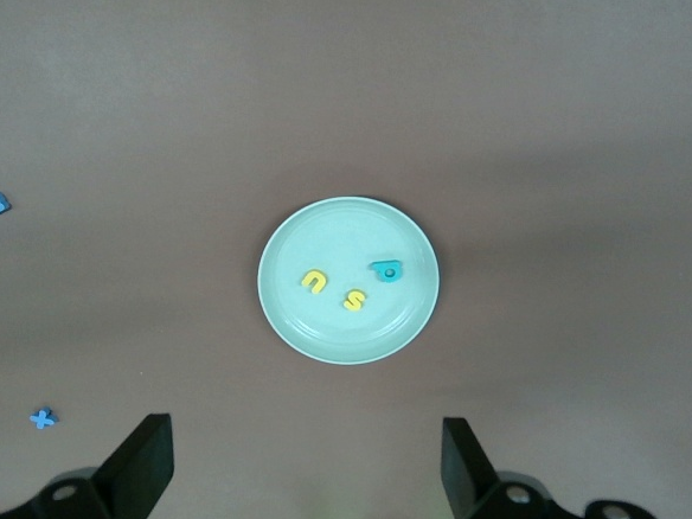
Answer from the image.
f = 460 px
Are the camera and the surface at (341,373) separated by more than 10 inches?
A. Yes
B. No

A

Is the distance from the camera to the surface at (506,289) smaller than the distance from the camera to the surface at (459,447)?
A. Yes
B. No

B

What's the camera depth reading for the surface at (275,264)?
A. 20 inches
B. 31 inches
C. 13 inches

A

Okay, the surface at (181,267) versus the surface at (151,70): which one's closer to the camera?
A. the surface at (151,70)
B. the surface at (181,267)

A

